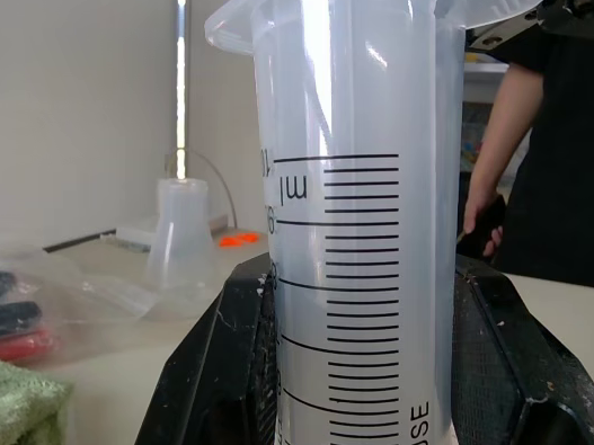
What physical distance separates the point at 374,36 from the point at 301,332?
0.050 metres

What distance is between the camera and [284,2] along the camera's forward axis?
0.072m

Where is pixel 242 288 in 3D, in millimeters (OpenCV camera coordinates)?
(-9, 11, 77)

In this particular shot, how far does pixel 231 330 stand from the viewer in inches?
2.70

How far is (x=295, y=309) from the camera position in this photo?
0.078 meters

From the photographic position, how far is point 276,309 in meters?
0.083

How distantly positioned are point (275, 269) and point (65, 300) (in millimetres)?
341

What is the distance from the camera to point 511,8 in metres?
0.076

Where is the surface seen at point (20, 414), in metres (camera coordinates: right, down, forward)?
(-0.144, 0.100, 0.234)

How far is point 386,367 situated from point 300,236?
26 mm

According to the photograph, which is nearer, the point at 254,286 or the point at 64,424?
the point at 254,286

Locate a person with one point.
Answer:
[583,148]

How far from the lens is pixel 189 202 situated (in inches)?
16.86

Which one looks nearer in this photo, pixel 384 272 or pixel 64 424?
pixel 384 272

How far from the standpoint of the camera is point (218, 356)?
0.212 ft

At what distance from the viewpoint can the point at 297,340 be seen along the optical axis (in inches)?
3.11

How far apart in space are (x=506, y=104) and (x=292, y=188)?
879mm
